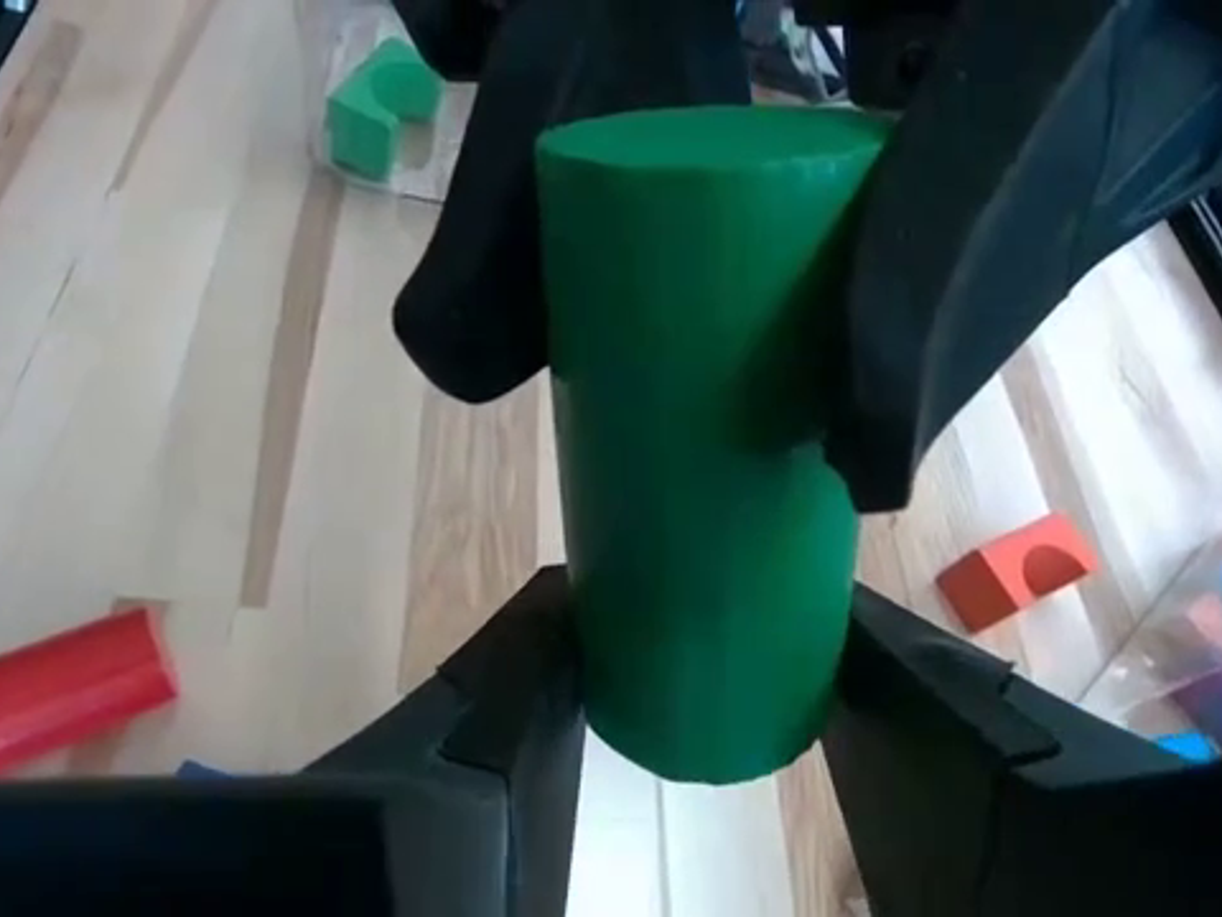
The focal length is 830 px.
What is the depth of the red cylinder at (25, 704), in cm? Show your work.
Physical size ≈ 2.7 cm
Edge pixels: (6, 652), (43, 753)
Size in the image = sqrt((43 - 6)^2 + (753 - 652)^2) = 108 px
Distance = focal length * physical size / size in the image = 830 * 2.7 / 108 = 20.8 cm
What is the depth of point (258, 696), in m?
0.249
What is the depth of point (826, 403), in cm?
6.6
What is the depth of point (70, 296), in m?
0.297
